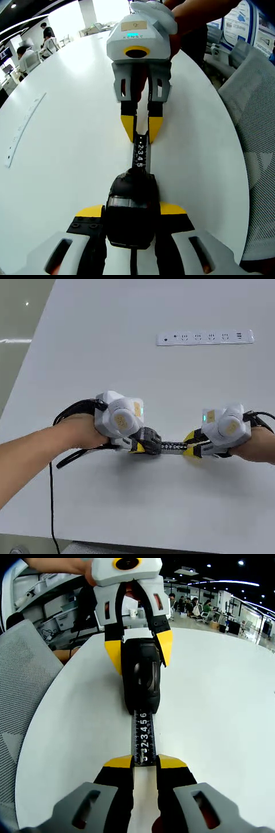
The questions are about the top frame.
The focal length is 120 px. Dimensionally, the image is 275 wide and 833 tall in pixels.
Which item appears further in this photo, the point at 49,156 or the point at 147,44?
the point at 49,156

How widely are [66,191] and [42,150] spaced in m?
0.119

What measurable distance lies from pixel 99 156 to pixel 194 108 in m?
0.222

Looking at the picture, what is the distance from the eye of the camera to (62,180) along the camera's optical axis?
177 millimetres

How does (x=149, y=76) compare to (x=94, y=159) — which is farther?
(x=94, y=159)

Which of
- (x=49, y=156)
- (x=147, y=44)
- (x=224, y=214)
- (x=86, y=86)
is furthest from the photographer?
(x=86, y=86)

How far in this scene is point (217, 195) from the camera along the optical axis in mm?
151

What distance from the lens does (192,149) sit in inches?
7.77

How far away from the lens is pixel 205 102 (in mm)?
260

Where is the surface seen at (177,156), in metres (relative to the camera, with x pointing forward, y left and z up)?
(0.193, -0.066, -0.030)

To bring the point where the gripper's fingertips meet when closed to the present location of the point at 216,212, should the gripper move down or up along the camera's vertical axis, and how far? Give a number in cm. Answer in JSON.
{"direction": "down", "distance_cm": 5.1}

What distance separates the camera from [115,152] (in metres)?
0.202

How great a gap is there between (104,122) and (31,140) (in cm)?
21.6

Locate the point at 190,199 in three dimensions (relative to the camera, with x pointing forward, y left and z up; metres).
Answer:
(0.154, -0.081, -0.092)

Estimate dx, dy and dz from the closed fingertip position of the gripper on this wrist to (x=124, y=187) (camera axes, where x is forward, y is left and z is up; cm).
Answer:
(-1.6, 1.2, 2.4)

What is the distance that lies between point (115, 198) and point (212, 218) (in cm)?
16.2

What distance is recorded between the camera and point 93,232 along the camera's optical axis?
58mm

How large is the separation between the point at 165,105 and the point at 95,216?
0.785ft

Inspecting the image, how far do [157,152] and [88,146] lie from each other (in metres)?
0.122

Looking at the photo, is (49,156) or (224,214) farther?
(49,156)

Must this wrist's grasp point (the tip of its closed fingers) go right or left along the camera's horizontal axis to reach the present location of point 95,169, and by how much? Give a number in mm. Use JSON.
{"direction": "left", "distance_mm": 70}

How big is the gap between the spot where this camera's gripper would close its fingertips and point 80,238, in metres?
0.074

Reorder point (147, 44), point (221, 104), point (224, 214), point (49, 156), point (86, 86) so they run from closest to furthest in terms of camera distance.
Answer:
point (147, 44) < point (224, 214) < point (49, 156) < point (221, 104) < point (86, 86)

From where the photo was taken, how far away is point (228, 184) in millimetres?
157

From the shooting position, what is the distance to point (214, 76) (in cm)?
144.5

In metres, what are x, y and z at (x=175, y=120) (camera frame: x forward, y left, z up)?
(0.233, -0.074, 0.035)

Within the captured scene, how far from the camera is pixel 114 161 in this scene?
194 millimetres
